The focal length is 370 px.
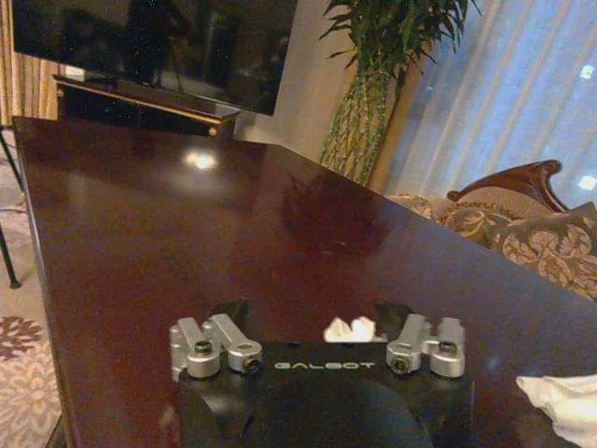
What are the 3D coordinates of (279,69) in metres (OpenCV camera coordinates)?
(-0.094, -0.974, 2.257)

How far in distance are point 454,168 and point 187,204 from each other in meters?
2.371

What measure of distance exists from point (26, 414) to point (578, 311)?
4.264 feet

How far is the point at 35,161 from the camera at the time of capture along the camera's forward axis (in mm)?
368

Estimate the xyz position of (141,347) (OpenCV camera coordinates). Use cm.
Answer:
(-7.5, 5.9, 17.7)

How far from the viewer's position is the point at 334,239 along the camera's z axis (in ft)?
1.194

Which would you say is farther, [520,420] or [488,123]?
[488,123]

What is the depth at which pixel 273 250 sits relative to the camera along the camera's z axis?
308mm

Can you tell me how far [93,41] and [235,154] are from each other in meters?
2.089

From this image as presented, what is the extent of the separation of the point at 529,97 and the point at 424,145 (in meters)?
0.659

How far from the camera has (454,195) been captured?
68.94 inches

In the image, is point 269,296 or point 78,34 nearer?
point 269,296

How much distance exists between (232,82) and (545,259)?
6.288 feet

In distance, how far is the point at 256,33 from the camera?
216.4 centimetres

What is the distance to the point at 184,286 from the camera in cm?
23.2

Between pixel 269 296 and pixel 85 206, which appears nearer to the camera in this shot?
pixel 269 296

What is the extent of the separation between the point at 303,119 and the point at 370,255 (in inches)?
103.88

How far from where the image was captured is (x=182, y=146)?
56.8 centimetres

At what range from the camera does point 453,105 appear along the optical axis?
7.788 ft

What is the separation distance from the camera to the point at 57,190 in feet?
1.040

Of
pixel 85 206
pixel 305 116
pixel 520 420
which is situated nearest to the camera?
pixel 520 420

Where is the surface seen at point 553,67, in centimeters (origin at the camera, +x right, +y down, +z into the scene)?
(141.9, -87.0, 198.0)

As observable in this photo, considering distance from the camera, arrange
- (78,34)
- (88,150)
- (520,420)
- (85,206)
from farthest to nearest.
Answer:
(78,34) → (88,150) → (85,206) → (520,420)
